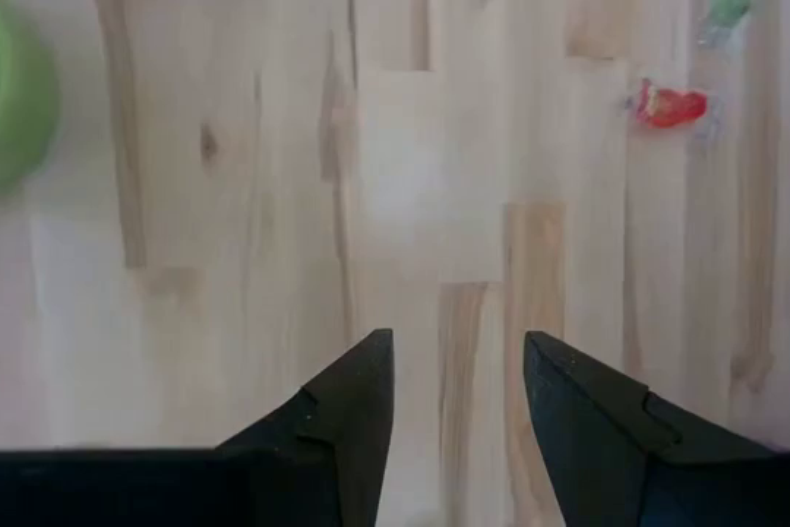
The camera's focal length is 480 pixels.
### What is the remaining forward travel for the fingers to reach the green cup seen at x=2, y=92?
0.097 m

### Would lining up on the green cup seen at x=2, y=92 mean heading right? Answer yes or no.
no

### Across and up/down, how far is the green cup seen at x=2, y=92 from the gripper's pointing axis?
left by 0.172 m; up by 0.057 m

